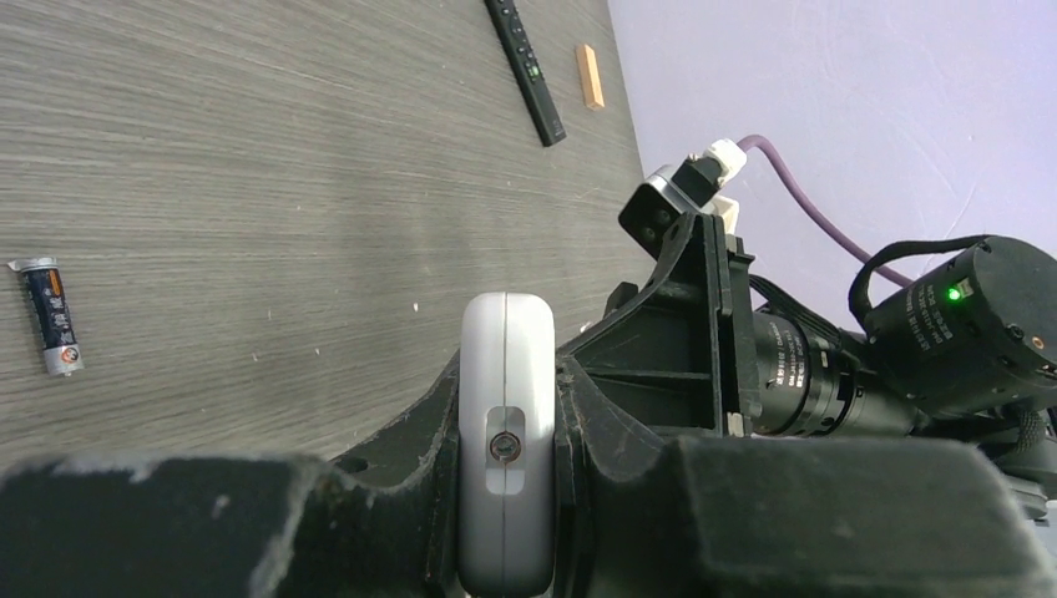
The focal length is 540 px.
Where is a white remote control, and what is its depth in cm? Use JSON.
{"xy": [507, 318], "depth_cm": 9.4}
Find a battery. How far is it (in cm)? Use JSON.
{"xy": [38, 270], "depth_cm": 18.7}
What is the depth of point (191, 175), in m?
0.246
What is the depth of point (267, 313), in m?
0.264
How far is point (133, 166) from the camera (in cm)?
22.6
